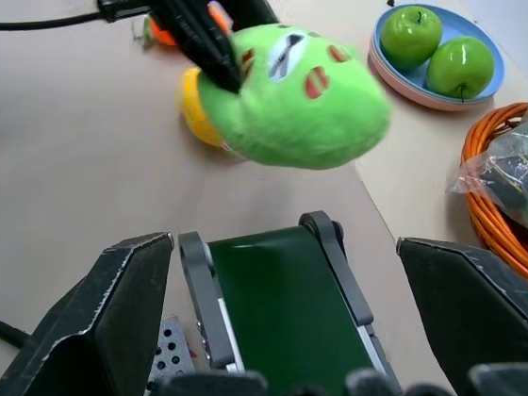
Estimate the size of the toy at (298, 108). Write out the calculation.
Physical size ≈ 9.0 cm
Opposite edges: (241, 30), (339, 164)
Size in pixels = √((339 - 241)² + (164 - 30)²) = 166 px
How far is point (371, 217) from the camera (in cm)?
38.5
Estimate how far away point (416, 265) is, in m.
0.094
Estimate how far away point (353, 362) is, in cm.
23.7
